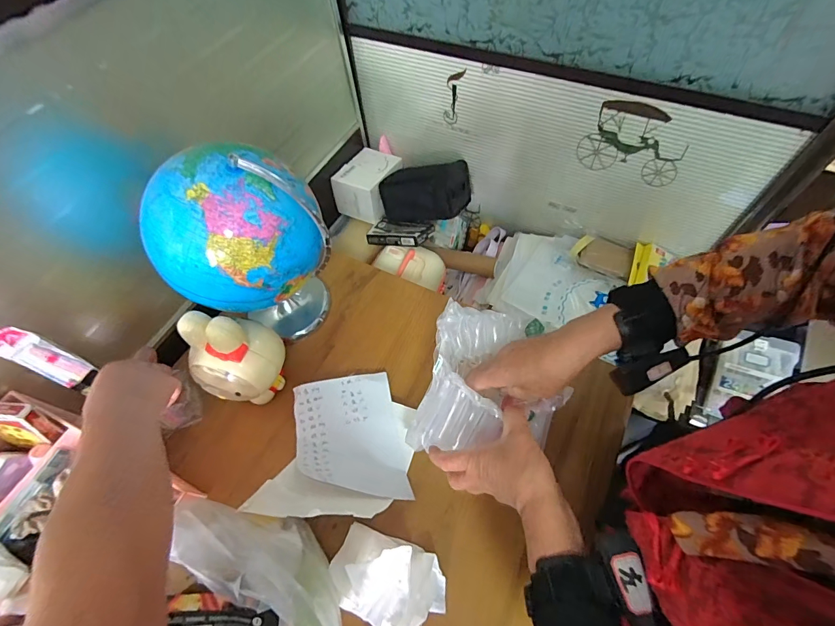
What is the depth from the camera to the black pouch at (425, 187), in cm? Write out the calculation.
Edges: (380, 199), (471, 186)
Actual size across the view: about 21.2 cm
Size in pixels = sqrt((471 - 380)^2 + (199 - 186)^2) = 92 px
Focal length: about 390 px
Distance = focal length * actual size / size in pixels = 390 * 21.2 / 92 = 89.9 cm
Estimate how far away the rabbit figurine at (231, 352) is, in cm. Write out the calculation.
Edges: (187, 358), (285, 358)
Actual size across the view: about 13.9 cm
Size in pixels = 285 - 187 = 98 px
Distance = focal length * actual size / size in pixels = 390 * 13.9 / 98 = 55.3 cm
